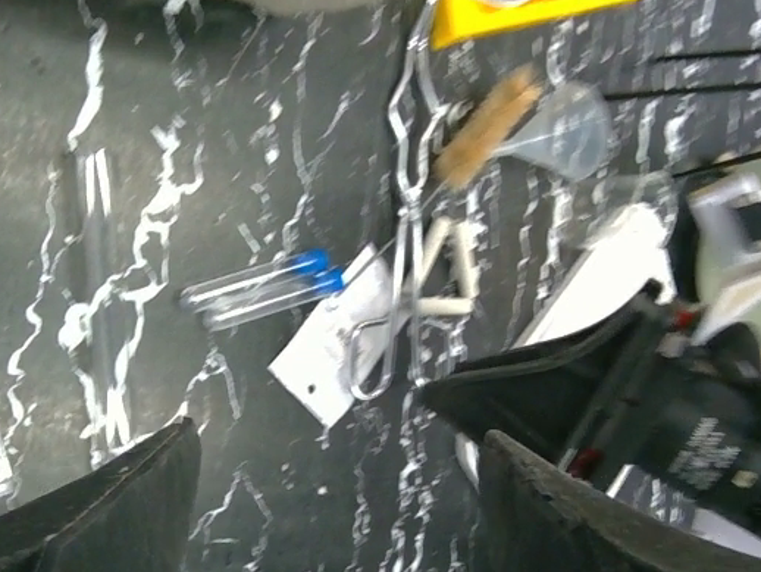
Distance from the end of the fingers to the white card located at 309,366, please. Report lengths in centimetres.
21.6
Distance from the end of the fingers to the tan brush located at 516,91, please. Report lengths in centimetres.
33.2
